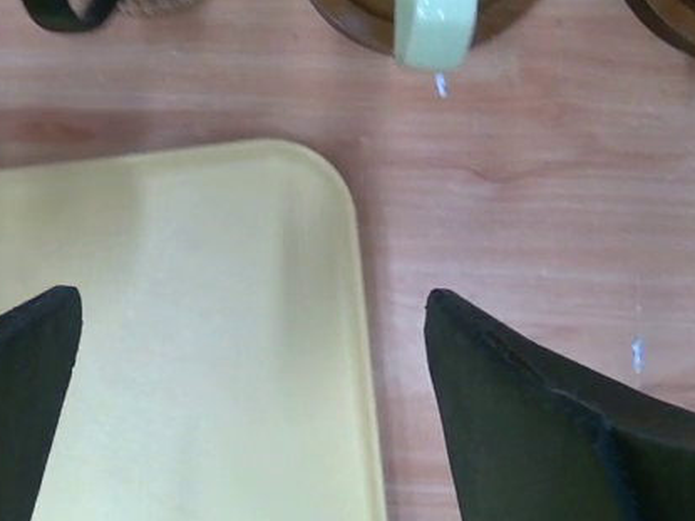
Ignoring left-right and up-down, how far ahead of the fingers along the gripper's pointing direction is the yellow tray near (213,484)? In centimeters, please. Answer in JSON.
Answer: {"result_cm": 1.2}
